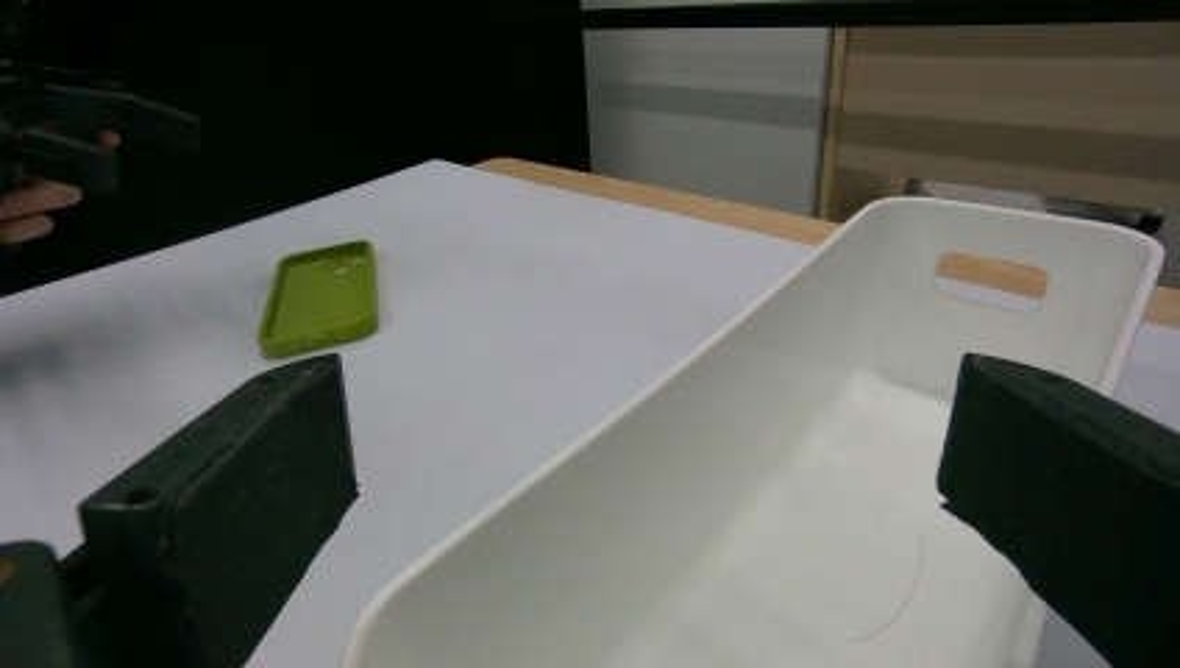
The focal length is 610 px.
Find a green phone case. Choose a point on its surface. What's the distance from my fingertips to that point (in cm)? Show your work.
Where the fingertips would meet: pixel (636, 368), depth ≈ 11.2 cm
Green phone case: pixel (321, 301), depth ≈ 44.4 cm
Ahead = object depth - fingertip depth = 44.4 - 11.2 = 33.2 cm
Right of the fingertips ≈ -20.5 cm
Down from the fingertips ≈ -2.9 cm
Total distance = √(ahead² + right² + down²) = √(33.2² + (-20.5)² + (-2.9)²) = 39.1 cm
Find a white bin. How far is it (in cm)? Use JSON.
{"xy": [730, 535], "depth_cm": 23.0}
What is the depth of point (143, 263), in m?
0.555
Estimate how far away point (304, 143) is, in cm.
102.3
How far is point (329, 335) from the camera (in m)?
0.387
